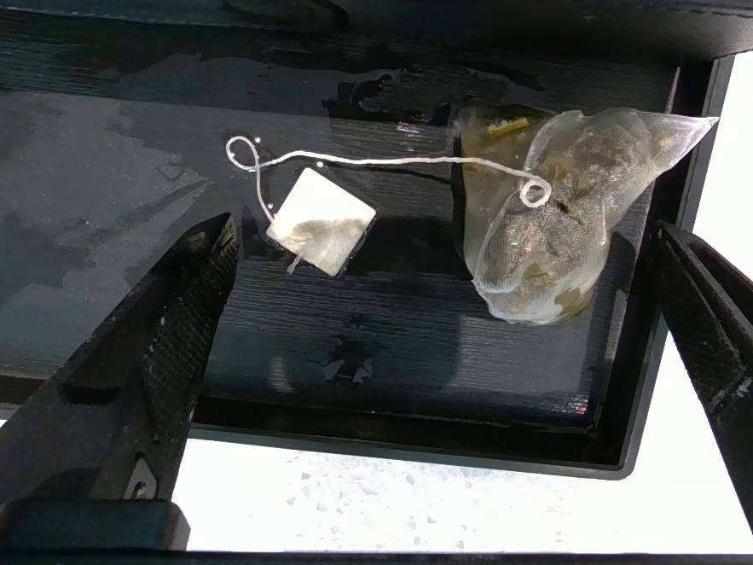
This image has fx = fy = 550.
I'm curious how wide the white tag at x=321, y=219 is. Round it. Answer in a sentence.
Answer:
The span of the white tag at x=321, y=219 from edge to edge is 2cm.
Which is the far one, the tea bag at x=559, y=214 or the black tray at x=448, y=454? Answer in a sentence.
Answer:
Comparing the black tray at x=448, y=454 and the tea bag at x=559, y=214, the more distant object is the black tray.
